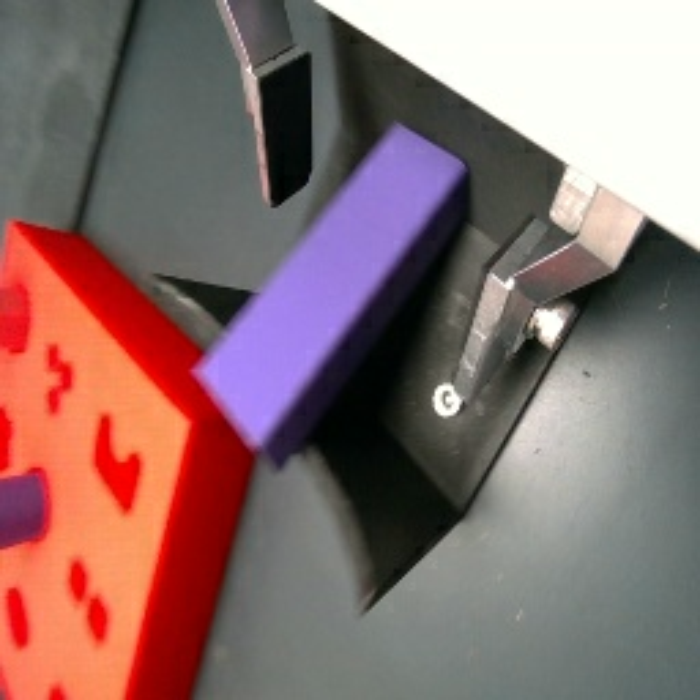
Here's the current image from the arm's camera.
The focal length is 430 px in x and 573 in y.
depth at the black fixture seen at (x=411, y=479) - 16.2 cm
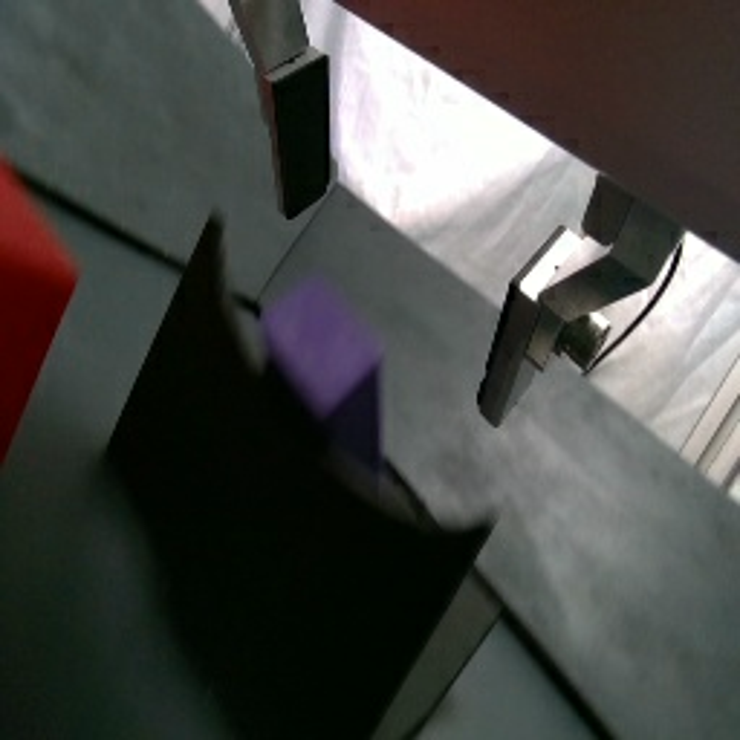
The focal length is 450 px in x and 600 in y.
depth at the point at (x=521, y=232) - 56.1 cm
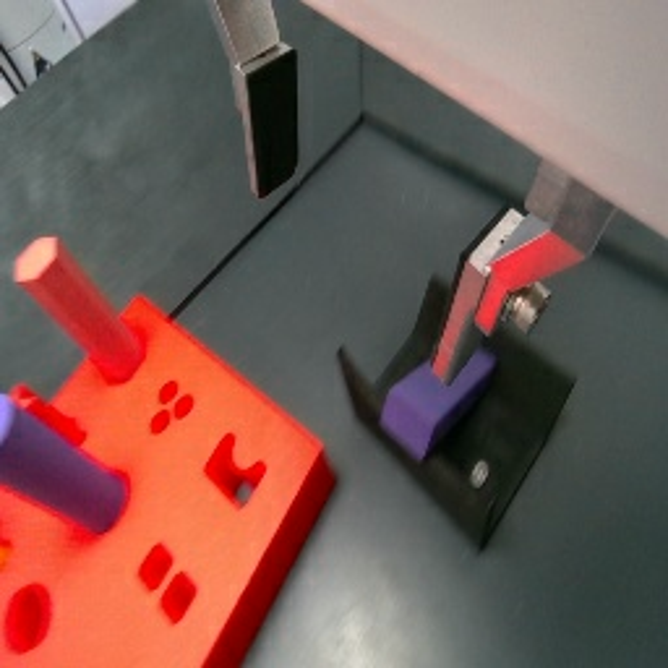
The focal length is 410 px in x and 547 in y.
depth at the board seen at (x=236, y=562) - 25.8 cm
